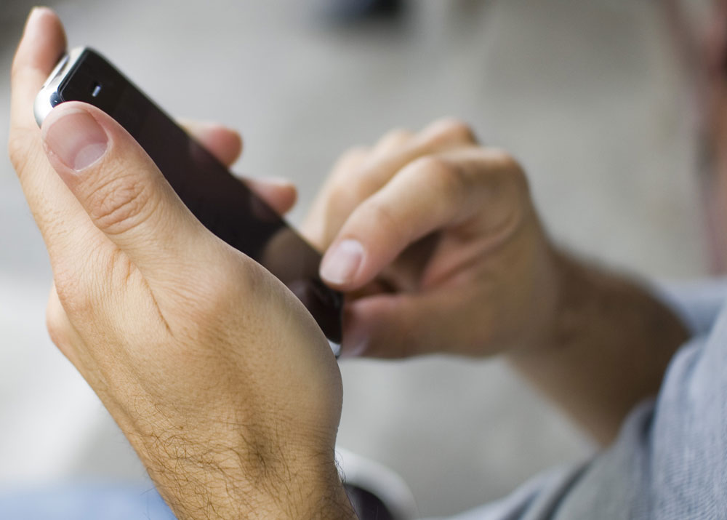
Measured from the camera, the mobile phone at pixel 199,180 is 24cm away.
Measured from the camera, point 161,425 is 19cm away.
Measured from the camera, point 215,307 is 18cm away.
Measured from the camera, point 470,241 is 28cm away.
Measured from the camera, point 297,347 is 18cm away.
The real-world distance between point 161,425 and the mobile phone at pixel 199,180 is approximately 8cm.
